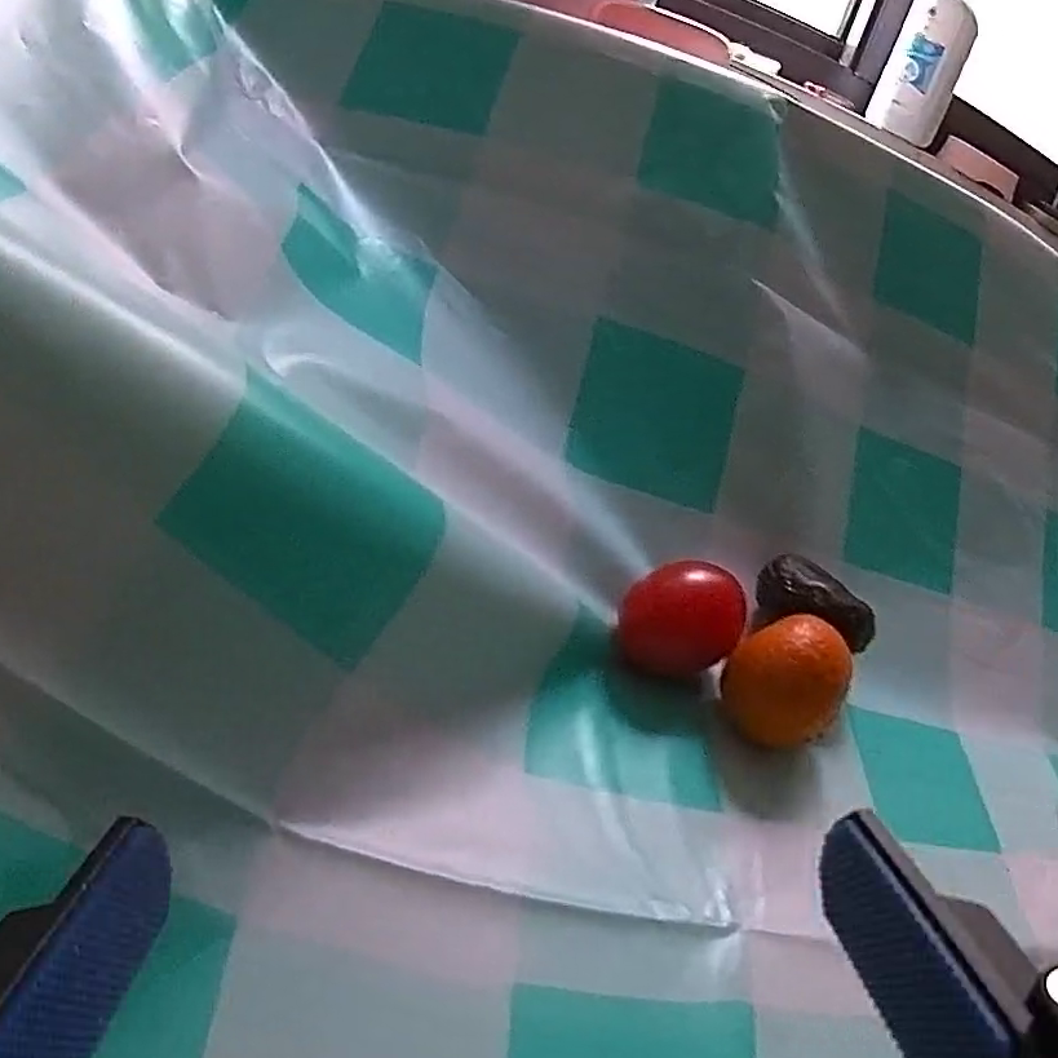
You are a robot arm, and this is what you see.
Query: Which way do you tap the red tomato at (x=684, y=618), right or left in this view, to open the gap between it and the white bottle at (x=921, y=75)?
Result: left
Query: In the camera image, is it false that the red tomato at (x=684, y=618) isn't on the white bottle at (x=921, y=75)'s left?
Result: yes
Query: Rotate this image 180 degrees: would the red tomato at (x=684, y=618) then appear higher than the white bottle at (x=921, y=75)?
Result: yes
